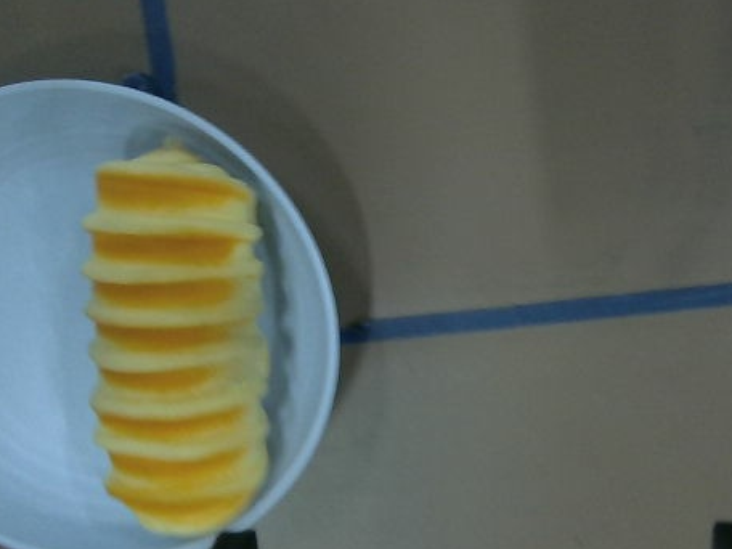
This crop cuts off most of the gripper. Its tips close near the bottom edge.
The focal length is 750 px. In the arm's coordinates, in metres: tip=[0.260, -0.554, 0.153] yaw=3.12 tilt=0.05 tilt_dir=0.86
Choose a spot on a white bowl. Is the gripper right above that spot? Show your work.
White bowl: pixel (2, 451)
Where the gripper would land: (466, 354)
Error right in the image ~ -0.202 m
Error up in the image ~ -0.039 m
Image right, in the arm's axes = (cos(yaw), sin(yaw)) = (cos(3.12), sin(3.12)) = (-1.000, 0.022)
Image up, in the arm's axes = (-sin(yaw), cos(yaw)) = (-0.022, -1.000)
Move = error right * image right + error up * image up = -0.202 * (-1.000, 0.022) + (-0.039) * (-0.022, -1.000) = (0.203, 0.035) m
Goal = tip + move = (0.260, -0.554) + (0.203, 0.035) = (0.463, -0.519) m
Distance to move = sqrt(0.203**2 + 0.035**2) = 0.206 m
Lined up (within 0.02 m)? 0.206 >= 0.02, so no
